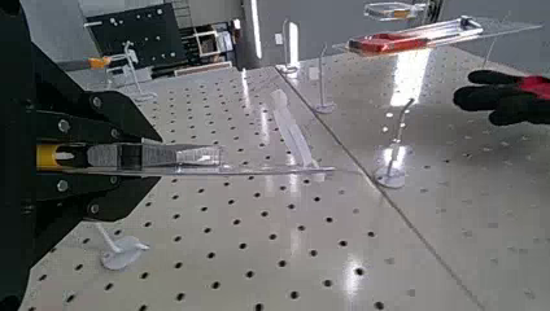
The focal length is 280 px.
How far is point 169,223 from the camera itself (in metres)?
0.283

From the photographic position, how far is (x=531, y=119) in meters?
0.270

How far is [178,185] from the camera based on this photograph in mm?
326

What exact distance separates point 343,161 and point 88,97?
0.933 ft

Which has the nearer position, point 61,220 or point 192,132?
point 61,220

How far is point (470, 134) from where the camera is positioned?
1.209ft

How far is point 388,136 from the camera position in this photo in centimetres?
37.6

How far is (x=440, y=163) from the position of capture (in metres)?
0.329

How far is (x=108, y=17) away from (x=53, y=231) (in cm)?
459.3

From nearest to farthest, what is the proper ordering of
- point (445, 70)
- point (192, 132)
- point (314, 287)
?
point (314, 287)
point (192, 132)
point (445, 70)

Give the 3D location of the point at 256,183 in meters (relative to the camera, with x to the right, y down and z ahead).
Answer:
(-0.023, 0.030, 0.321)

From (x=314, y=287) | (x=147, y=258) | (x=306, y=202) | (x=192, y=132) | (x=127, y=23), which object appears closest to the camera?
(x=314, y=287)

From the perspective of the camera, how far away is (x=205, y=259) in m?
0.249

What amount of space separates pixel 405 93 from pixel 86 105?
1.542 ft

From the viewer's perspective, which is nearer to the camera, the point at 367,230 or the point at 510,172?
the point at 367,230

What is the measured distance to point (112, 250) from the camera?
0.258 metres

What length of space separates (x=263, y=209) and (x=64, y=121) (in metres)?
0.219

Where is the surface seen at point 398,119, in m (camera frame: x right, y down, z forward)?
(0.178, -0.055, 0.407)

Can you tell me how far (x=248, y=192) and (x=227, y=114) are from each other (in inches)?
7.16

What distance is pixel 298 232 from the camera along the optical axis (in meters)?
0.265

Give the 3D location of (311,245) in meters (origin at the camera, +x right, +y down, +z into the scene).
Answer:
(0.032, 0.080, 0.254)

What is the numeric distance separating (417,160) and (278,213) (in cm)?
18.3

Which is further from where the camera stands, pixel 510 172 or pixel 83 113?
pixel 510 172
